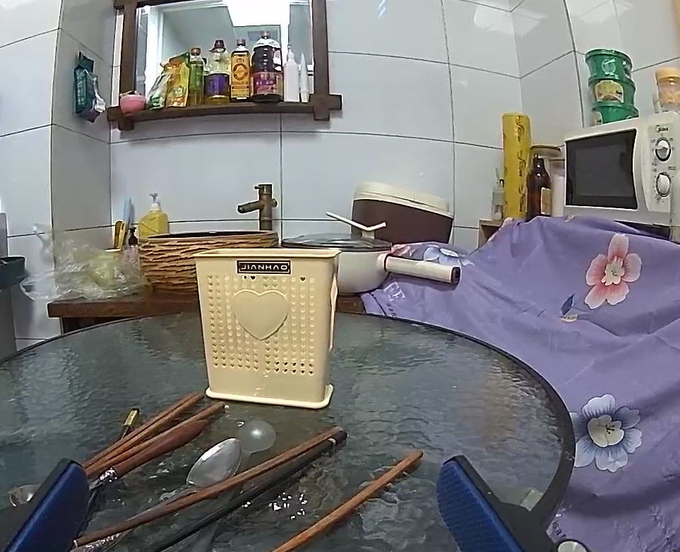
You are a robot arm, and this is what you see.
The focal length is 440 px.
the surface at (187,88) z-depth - 1.251 m.
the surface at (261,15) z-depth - 1.334 m.
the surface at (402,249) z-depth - 1.173 m.
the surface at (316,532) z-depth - 0.236 m.
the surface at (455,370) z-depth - 0.564 m.
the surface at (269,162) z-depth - 1.402 m.
